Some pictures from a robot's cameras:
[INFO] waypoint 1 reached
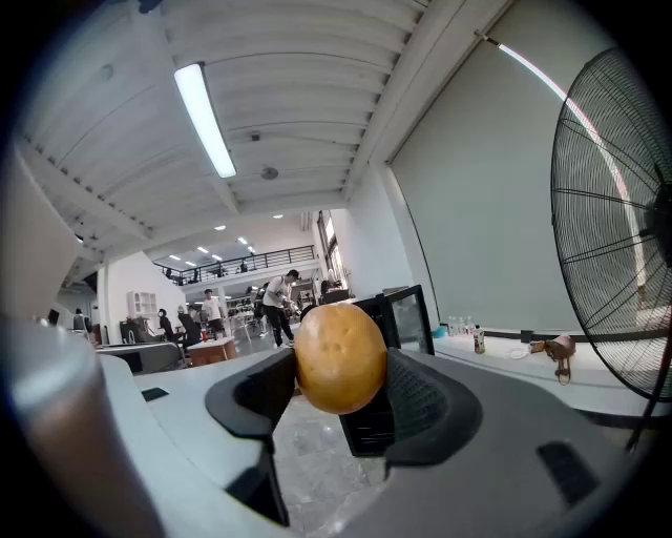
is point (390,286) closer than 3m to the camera Yes.
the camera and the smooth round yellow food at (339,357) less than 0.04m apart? No.
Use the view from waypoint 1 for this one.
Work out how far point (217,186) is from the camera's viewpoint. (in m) Around 1.65m.
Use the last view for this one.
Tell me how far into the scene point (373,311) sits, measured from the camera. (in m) It's about 0.81m away.
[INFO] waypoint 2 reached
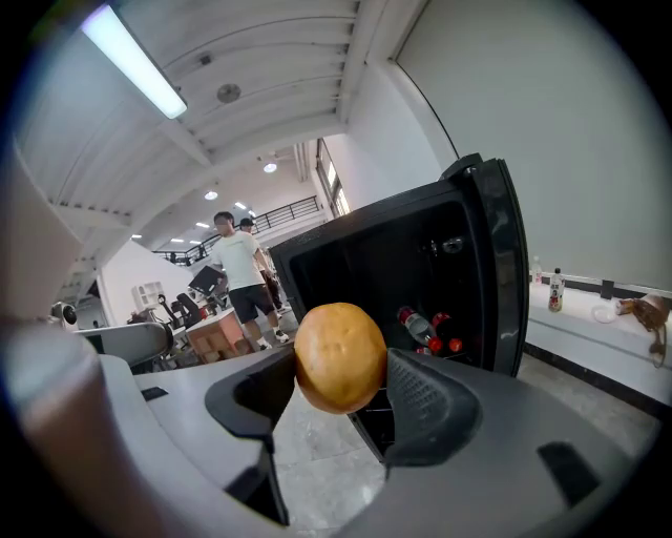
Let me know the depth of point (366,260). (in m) Roughly 0.57m.
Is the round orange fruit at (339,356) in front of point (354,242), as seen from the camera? Yes.
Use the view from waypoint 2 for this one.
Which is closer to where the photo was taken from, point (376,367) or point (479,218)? Point (376,367), by the look of it.
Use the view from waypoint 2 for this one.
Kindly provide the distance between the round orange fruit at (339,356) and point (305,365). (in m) approx 0.02m
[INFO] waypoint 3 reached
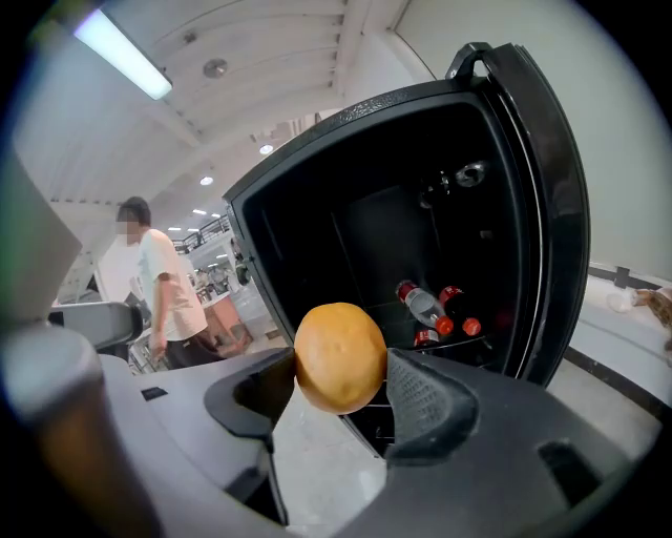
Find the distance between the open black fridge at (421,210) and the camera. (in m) Roughly 0.39m from the viewpoint.
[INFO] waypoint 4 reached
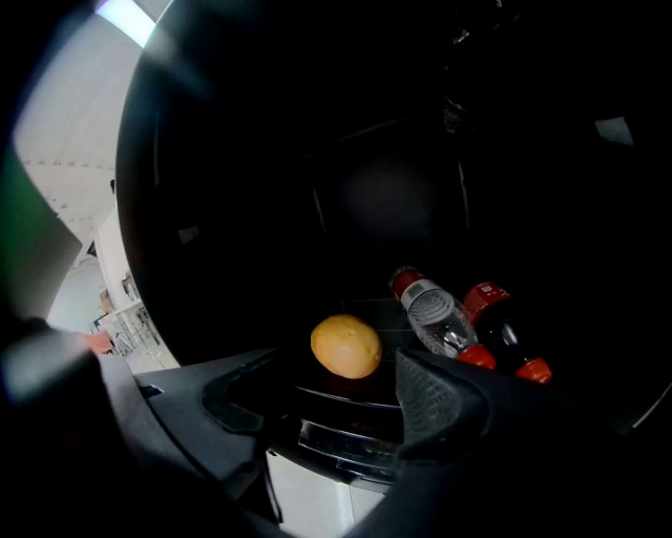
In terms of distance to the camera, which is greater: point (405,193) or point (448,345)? That's point (405,193).
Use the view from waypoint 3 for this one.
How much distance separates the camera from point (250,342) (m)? The camera is 2.11m from point (250,342).
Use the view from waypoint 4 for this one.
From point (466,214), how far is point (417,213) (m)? Roughly 0.09m.
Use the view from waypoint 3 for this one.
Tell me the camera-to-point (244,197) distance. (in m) That's 0.20m.
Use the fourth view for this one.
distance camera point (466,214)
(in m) It's roughly 0.22m from the lens.
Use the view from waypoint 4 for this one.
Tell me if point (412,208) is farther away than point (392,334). No.
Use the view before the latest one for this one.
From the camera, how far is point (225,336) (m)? Roughly 1.72m from the viewpoint.
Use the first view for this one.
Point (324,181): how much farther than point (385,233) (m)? By about 0.57m.
